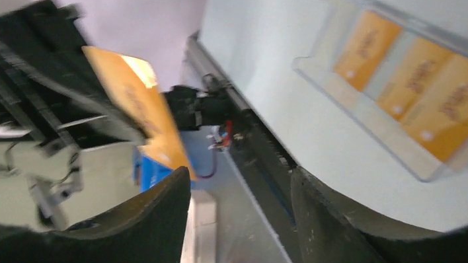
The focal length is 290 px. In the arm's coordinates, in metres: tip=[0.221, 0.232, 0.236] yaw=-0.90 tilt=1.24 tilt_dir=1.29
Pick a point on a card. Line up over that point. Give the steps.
Card: pixel (376, 32)
Going straight down, the gripper lands at: (446, 153)
Error right in the image ~ -0.068 m
Error up in the image ~ 0.133 m
Image right, in the arm's axes = (cos(yaw), sin(yaw)) = (cos(-0.90), sin(-0.90)) = (0.622, -0.783)
Image up, in the arm's axes = (-sin(yaw), cos(yaw)) = (0.783, 0.622)
Move = error right * image right + error up * image up = -0.068 * (0.622, -0.783) + 0.133 * (0.783, 0.622) = (0.062, 0.136) m
New position = tip + move = (0.221, 0.232) + (0.062, 0.136) = (0.283, 0.368) m
Distance to move = sqrt(0.062**2 + 0.136**2) = 0.149 m
Already lined up (within 0.02 m)? 0.149 >= 0.02, so no
